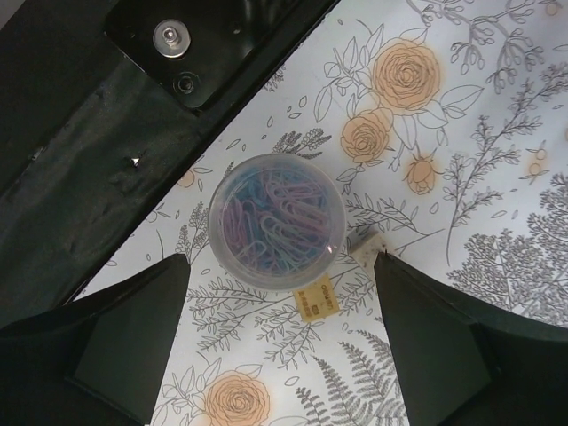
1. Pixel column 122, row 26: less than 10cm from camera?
Nope
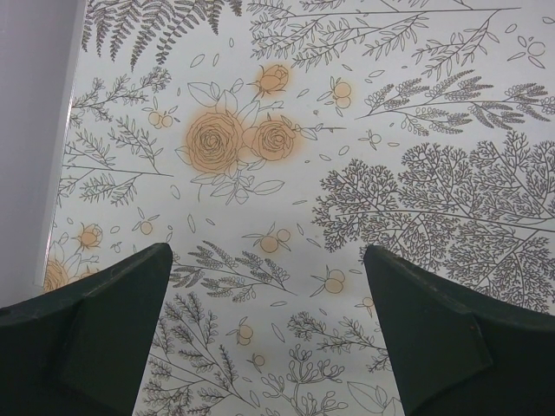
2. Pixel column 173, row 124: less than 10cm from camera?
Nope
